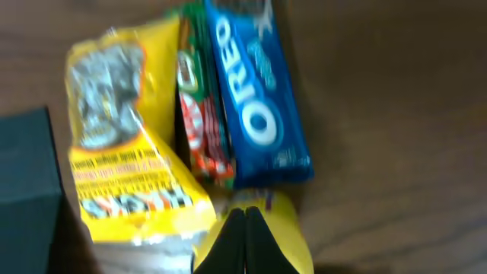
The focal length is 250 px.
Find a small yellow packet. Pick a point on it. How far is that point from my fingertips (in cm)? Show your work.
Where the fingertips would meet: at (240, 226), depth ≈ 9.5 cm
Small yellow packet: at (144, 200), depth ≈ 17.6 cm
Ahead = object depth - fingertip depth = 17.6 - 9.5 = 8.1 cm
Right of the fingertips ≈ -6.9 cm
Down from the fingertips ≈ 1.1 cm
Total distance = √(ahead² + right² + down²) = √(8.1² + (-6.9)² + 1.1²) = 10.7 cm
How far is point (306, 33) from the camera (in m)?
0.191
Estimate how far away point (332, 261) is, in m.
0.190
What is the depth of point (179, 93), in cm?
18.5
